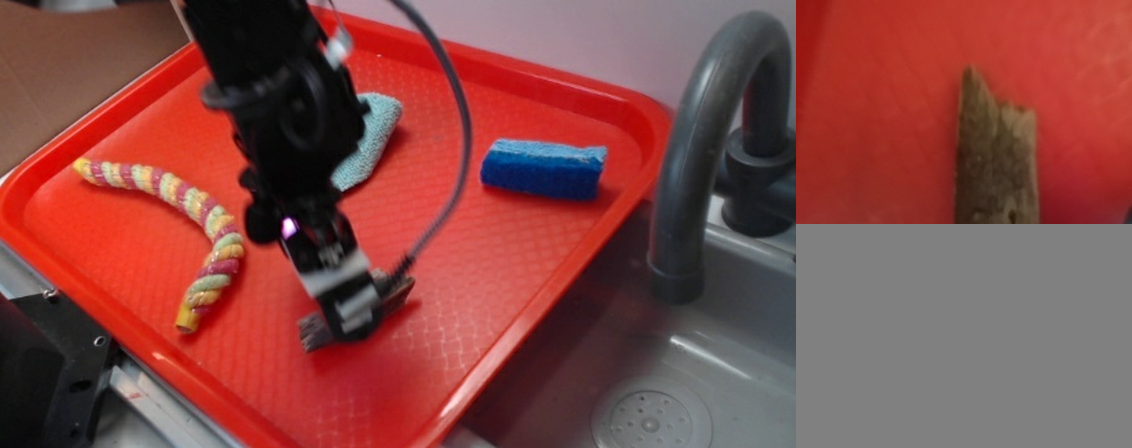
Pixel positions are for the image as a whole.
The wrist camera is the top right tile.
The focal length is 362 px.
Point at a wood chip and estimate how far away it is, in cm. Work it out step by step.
Location: (999, 216)
Edge pixels: (956, 199), (1038, 195)
Apparent size = sqrt((1038 - 956)^2 + (199 - 195)^2) = 82 px
Real size: about 2.3 cm
Distance from the camera = focal length * real size / apparent size = 362 * 2.3 / 82 = 10.2 cm
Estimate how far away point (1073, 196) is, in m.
0.102
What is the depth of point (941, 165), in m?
0.110
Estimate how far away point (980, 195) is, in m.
0.096
